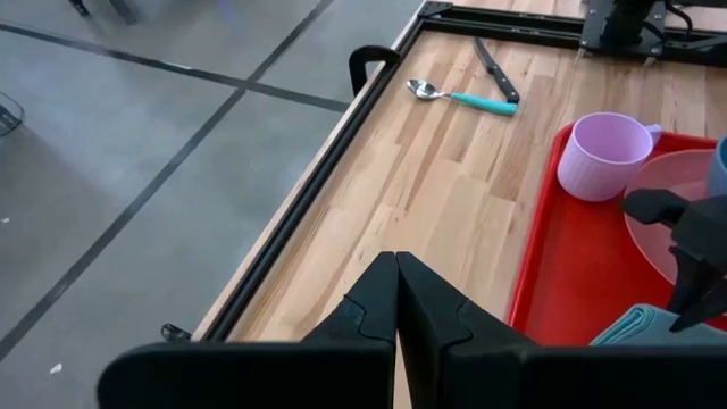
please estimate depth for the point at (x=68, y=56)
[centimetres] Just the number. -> 268.0
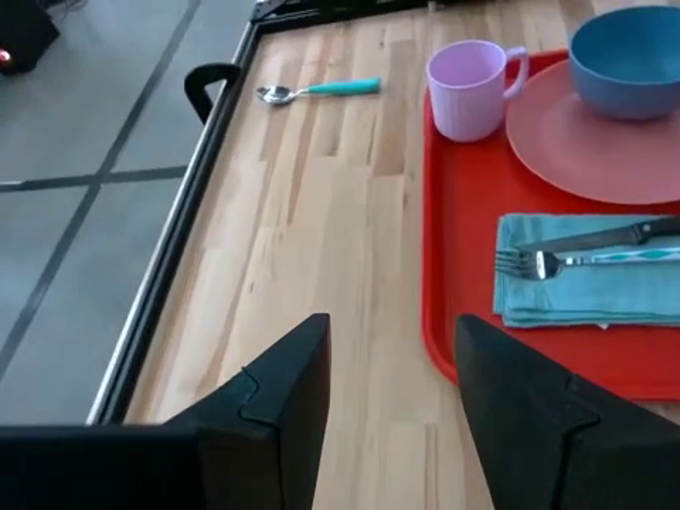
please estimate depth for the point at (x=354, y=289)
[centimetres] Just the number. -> 48.6
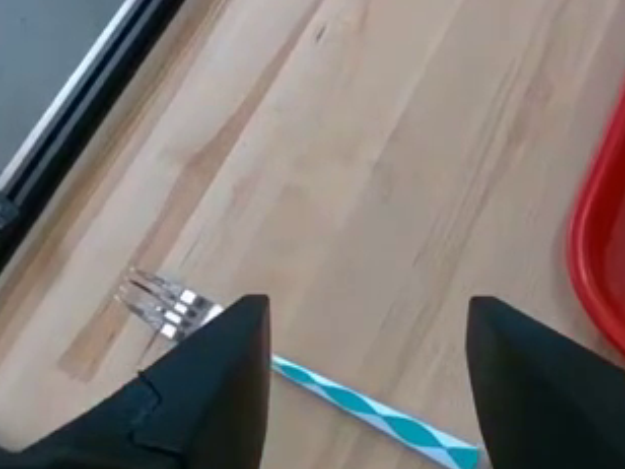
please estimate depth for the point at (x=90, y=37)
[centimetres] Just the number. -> 160.4
